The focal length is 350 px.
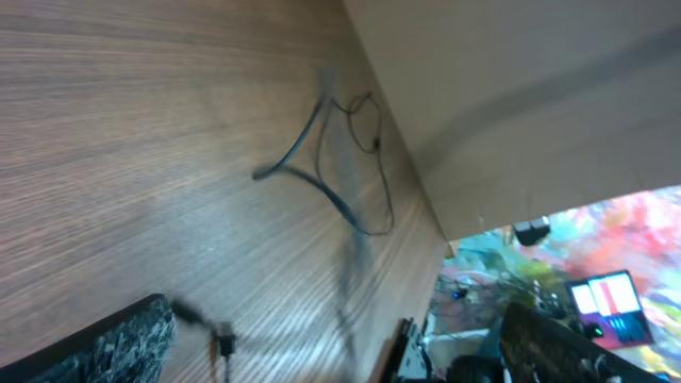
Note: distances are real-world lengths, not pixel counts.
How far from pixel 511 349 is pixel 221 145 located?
347 mm

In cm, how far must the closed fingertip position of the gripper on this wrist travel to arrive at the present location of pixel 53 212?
23.9

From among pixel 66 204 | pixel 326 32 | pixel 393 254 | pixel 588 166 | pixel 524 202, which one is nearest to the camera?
pixel 66 204

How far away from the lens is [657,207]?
212.5 cm

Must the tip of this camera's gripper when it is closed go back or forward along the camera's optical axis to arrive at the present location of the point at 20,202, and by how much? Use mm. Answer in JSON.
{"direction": "forward", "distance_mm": 124}

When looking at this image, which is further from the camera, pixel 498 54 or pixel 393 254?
pixel 498 54

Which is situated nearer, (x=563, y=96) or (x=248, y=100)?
(x=248, y=100)

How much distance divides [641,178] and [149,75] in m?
0.916

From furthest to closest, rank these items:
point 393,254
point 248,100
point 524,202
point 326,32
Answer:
point 524,202 → point 326,32 → point 393,254 → point 248,100

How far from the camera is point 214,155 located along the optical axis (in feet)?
1.189

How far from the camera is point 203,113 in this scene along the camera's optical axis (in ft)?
1.206

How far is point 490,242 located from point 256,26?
95.52 inches

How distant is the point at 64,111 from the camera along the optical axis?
256 millimetres

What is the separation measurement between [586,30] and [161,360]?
0.888 m

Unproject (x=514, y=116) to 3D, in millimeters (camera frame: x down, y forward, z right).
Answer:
(-173, 782, 394)

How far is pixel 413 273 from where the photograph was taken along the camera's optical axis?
0.691m

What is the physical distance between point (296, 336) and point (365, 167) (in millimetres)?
357

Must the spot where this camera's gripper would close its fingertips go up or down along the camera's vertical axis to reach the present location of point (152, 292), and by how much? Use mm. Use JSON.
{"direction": "down", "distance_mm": 45}

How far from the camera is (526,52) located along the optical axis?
2.418ft

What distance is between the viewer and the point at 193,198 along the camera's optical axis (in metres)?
0.326

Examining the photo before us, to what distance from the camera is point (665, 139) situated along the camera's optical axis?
692 millimetres

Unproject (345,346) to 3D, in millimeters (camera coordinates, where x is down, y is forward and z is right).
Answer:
(200, 447, 5)

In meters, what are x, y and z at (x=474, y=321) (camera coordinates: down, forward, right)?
(0.925, 2.458, 0.949)

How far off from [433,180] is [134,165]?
0.739 metres

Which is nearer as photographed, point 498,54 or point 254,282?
point 254,282

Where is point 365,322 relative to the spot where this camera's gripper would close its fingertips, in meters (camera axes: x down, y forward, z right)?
(0.156, 0.406, 0.036)

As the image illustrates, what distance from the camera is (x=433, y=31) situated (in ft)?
2.587
